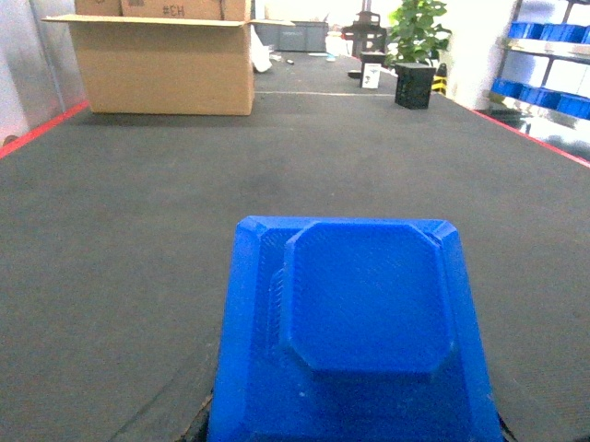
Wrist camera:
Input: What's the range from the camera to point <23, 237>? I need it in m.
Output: 0.517 metres or so.
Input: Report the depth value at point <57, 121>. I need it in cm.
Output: Depth: 101.9 centimetres.
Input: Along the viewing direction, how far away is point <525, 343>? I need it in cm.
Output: 38.0 centimetres or so.
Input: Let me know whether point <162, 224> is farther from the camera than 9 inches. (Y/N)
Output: Y
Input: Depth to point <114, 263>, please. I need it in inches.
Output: Maybe 18.5 inches.
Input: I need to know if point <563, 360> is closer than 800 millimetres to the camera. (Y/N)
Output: Y
